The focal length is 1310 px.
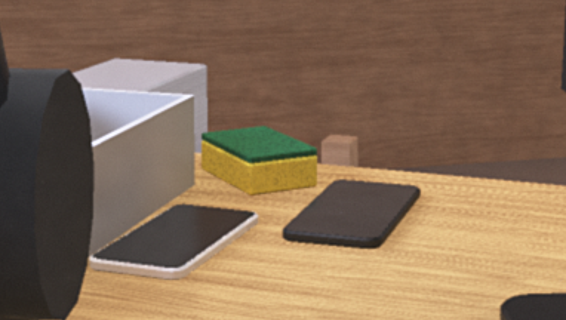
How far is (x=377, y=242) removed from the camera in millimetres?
908

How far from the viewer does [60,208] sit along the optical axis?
46.3 centimetres

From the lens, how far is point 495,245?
0.919 metres

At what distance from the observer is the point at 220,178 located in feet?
3.576
